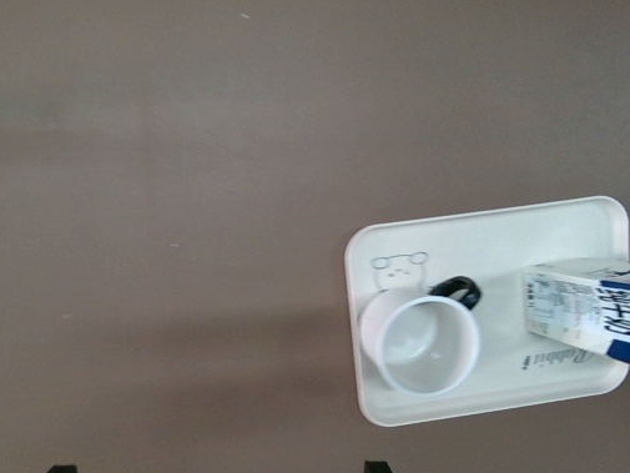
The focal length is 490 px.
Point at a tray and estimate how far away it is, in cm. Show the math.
Pixel: (502, 237)
Endpoints: (480, 212), (505, 409)
Size in pixels = √((505 − 480)² + (409 − 212)²) = 199 px
Real size ≈ 22.1 cm
Distance = focal length × real size ÷ size in pixels = 490 × 22.1 ÷ 199 = 54.4 cm
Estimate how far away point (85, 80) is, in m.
0.467
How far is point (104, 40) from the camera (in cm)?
46.3
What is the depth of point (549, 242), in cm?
51.7
